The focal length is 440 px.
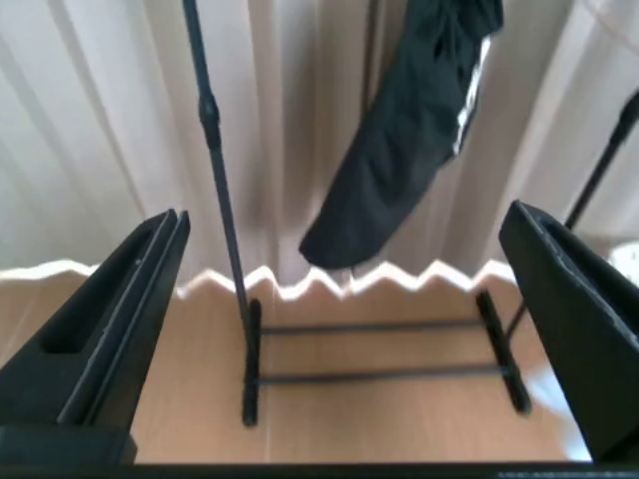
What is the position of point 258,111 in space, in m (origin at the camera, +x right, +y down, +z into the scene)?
(-0.150, -0.317, 1.072)

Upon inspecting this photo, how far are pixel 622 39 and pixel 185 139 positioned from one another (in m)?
1.05

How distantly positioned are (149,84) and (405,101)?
0.71 meters

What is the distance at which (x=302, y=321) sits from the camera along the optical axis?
1.47m

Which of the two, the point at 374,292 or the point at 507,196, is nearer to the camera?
the point at 507,196

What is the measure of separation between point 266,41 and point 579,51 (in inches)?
27.70

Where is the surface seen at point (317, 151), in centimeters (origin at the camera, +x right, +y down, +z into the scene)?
(-0.6, -23.5, 116.1)

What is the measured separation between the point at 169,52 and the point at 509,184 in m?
0.95

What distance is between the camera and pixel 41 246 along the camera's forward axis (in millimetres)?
1475

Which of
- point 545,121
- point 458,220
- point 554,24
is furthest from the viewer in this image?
point 458,220

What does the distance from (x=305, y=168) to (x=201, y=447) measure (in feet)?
2.67

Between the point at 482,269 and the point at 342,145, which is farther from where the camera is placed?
the point at 482,269

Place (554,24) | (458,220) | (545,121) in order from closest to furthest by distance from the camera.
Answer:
(554,24), (545,121), (458,220)

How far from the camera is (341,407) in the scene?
1.26 m

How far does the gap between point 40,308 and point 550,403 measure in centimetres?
170.0

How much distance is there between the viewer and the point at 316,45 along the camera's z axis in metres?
0.96

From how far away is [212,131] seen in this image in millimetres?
763

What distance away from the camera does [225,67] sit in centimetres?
98.8

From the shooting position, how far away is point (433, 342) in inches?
55.26

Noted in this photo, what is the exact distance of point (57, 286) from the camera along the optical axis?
1.59 metres

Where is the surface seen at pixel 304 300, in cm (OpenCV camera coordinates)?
(-5.4, 21.4, 152.5)

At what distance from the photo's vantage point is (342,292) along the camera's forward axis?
155.1cm

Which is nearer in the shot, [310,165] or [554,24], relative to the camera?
[554,24]
